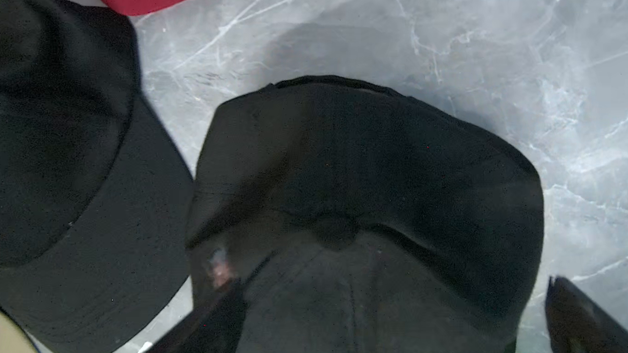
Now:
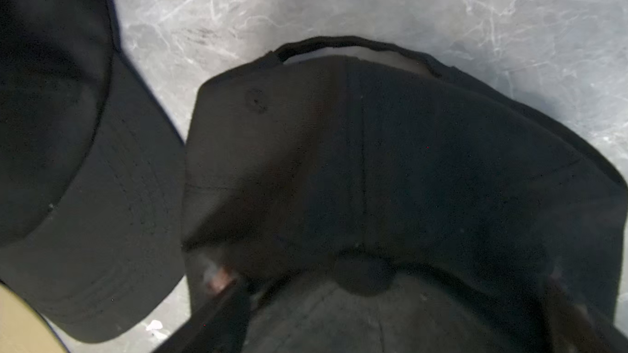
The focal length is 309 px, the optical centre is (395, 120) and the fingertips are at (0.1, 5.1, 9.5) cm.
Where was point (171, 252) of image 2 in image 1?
[171, 264]
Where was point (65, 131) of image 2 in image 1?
[92, 157]
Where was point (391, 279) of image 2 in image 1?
[354, 234]
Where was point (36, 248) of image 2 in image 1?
[50, 265]
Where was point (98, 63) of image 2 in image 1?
[123, 101]
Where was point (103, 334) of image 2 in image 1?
[101, 349]
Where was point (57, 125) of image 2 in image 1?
[85, 152]
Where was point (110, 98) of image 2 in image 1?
[130, 130]
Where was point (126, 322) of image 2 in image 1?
[124, 334]
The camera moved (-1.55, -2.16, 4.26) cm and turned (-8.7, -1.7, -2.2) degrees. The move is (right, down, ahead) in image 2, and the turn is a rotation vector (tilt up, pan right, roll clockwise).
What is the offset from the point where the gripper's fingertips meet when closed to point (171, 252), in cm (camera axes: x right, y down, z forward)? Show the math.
In image 1: (171, 264)
Lens distortion: small
Without the rotation = (171, 264) rotated by (8.7, 1.7, 2.2) degrees = (192, 200)
Parallax in y = 200 − 252 = -52 px
Pixels from centre = 200 − 120 = 80 px
Depth = (focal length × move down − pixels from centre × move ahead) ÷ parallax = (309 × (-2.16) − 80 × 4.26) ÷ (-52) = (-667.44 − 340.8) ÷ (-52) = -1008.24 ÷ (-52) = 19.4 cm
Right of the camera ≈ -14.1 cm
Down from the camera ≈ 7.7 cm
Offset = (right, down, depth) − fingertips = (-14.1, 7.7, 19.4) − (0.1, 5.1, 9.5) = (-14.2, 2.6, 9.9) cm
Between the fingers? no
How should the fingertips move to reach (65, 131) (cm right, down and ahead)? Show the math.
In image 1: (92, 157)
Lens distortion: small
Without the rotation = (92, 157) rotated by (8.7, 1.7, 2.2) degrees = (110, 98)
Parallax in x = 110 − 65 = 45 px
Pixels from centre = 110 − 395 = -285 px
Depth = (focal length × move right − pixels from centre × move ahead) ÷ parallax = (309 × (-1.55) − (-285) × 4.26) ÷ 45 = (-478.95 − (-1214.1)) ÷ 45 = 735.15 ÷ 45 = 16.3 cm
Right of the camera = (x − centre x) × depth ÷ focal length = (65 − 395) × 16.3 ÷ 309 = -17.4 cm
Down from the camera = (y − centre y) × depth ÷ focal length = (131 − 120) × 16.3 ÷ 309 = 0.6 cm
Offset = (right, down, depth) − fingertips = (-17.4, 0.6, 16.3) − (0.1, 5.1, 9.5) = (-17.5, -4.5, 6.8) cm
Between the fingers? no
